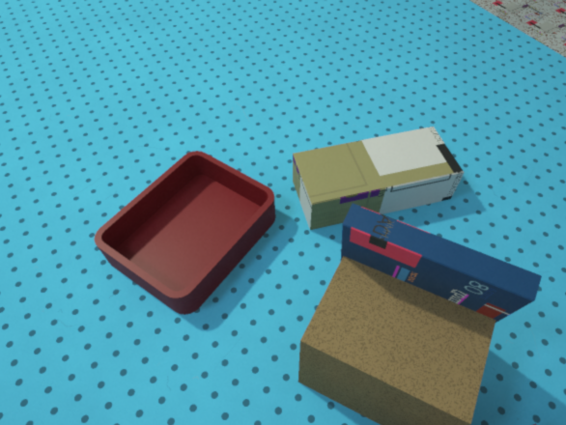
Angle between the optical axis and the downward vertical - 37 deg
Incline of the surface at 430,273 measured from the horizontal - 78 deg
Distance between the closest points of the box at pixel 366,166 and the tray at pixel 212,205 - 2.2 cm
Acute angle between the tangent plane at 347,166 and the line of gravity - 90 deg
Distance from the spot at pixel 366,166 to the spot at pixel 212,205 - 12.6 cm
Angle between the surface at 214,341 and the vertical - 90 deg
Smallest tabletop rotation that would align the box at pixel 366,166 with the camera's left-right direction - 14 deg
